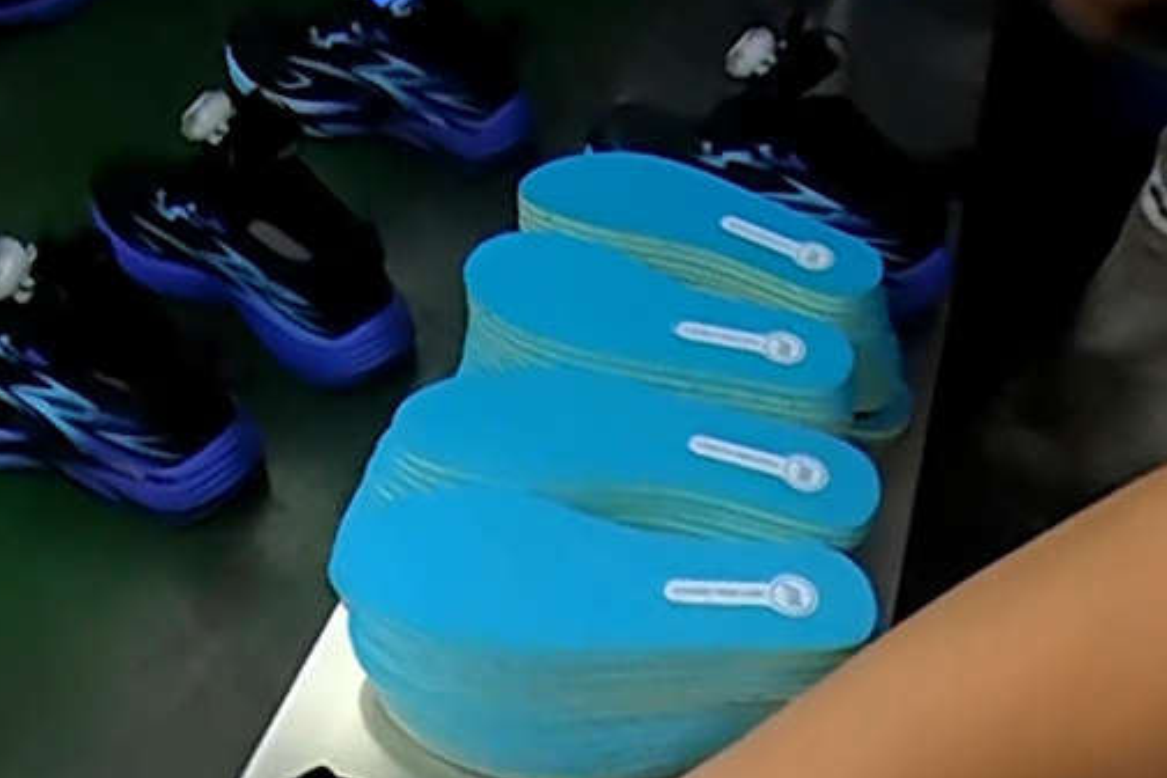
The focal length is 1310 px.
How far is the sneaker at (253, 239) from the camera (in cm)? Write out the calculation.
Edge pixels: (192, 100), (397, 367)
Actual size across the view ≈ 18.2 cm
Size in the image = sqrt((397 - 192)^2 + (367 - 100)^2) = 337 px
Distance from the camera = focal length * actual size / size in the image = 1310 * 18.2 / 337 = 70.7 cm
